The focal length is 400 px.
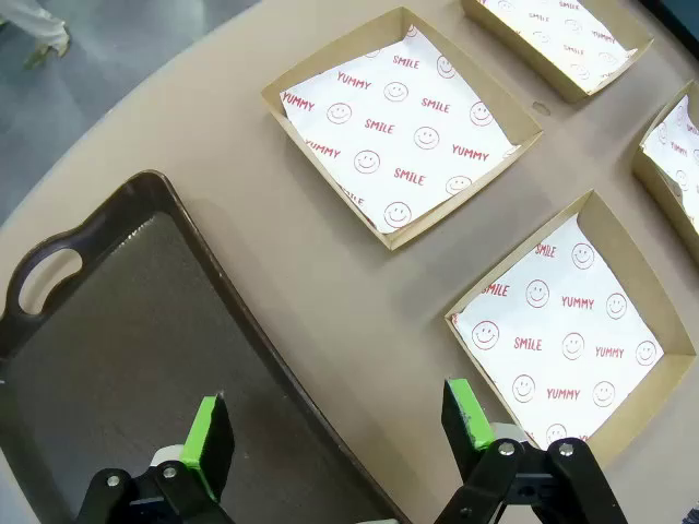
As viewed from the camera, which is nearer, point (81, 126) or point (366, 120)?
point (366, 120)

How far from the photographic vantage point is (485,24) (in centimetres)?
26.5

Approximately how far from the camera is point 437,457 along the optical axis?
0.229 metres

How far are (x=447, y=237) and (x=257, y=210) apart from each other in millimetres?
129

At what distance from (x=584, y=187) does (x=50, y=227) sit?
17.29 inches

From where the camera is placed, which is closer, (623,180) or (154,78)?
(623,180)

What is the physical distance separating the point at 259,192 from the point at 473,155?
15.1 centimetres

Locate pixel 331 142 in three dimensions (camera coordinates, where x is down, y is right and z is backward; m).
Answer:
(-0.090, -0.008, -0.269)

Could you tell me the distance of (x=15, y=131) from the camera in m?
1.140

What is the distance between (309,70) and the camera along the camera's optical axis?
10.26 inches

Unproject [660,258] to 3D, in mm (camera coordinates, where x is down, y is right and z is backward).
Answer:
(-9, 244, -236)

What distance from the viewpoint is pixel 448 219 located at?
0.834 ft

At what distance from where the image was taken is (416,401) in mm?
237

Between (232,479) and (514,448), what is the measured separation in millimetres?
208

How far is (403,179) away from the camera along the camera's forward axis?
0.260 m

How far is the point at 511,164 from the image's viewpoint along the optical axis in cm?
25.7

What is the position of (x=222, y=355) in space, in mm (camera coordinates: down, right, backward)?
(56, -79, -247)

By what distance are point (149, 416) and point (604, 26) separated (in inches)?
20.39

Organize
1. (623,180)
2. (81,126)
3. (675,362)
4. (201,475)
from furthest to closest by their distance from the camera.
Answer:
(81,126) → (623,180) → (675,362) → (201,475)

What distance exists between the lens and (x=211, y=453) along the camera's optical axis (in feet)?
0.351

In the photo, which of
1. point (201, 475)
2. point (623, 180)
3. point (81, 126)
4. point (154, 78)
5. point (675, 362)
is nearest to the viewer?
point (201, 475)

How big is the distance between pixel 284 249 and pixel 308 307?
4.2 cm

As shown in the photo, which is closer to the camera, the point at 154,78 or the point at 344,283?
the point at 344,283
